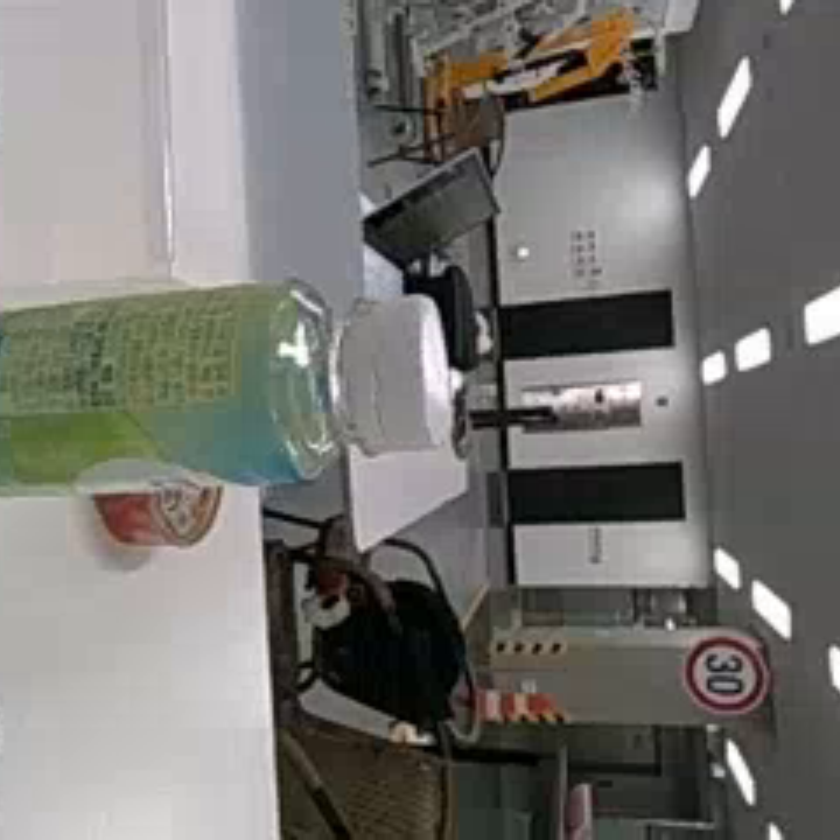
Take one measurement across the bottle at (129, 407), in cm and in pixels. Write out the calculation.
Actual size ≈ 4.9 cm
Edge pixels: (121, 299), (136, 487)
Size in the image = sqrt((136 - 121)^2 + (487 - 299)^2) = 189 px
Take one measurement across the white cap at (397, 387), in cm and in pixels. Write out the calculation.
Actual size ≈ 3.6 cm
Edge pixels: (385, 301), (406, 450)
Size in the image = sqrt((406 - 385)^2 + (450 - 301)^2) = 150 px
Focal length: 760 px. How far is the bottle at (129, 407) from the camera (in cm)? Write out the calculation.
Distance = focal length * actual size / size in the image = 760 * 4.9 / 189 = 19.7 cm
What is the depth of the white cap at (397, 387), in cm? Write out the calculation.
Distance = focal length * actual size / size in the image = 760 * 3.6 / 150 = 18.2 cm
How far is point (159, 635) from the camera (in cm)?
40.3
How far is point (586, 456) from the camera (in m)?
6.821
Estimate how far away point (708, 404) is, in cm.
657.6
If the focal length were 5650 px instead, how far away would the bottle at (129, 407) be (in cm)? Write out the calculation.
Distance = focal length * actual size / size in the image = 5650 * 4.9 / 189 = 146.5 cm
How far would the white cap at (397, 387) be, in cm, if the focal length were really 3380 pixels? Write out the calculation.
Distance = focal length * actual size / size in the image = 3380 * 3.6 / 150 = 81.1 cm
